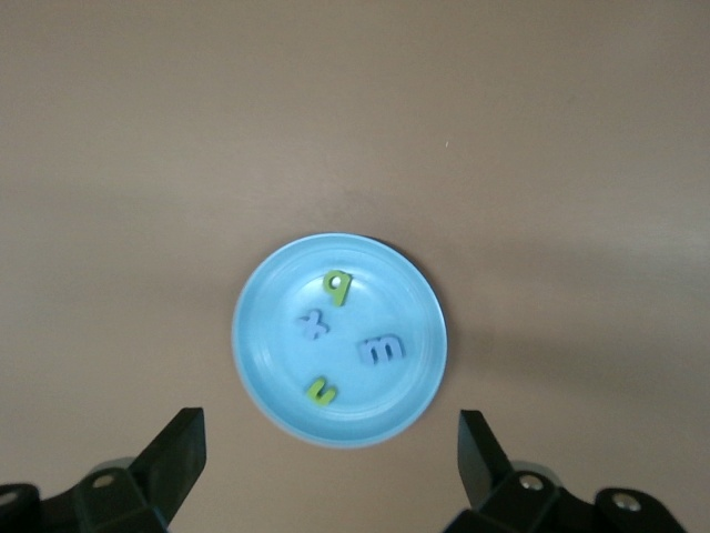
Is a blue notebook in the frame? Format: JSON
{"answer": false}
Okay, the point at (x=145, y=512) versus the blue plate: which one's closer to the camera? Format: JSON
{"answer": "point at (x=145, y=512)"}
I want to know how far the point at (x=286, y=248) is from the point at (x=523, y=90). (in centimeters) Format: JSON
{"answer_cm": 25.1}
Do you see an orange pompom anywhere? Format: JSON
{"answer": false}
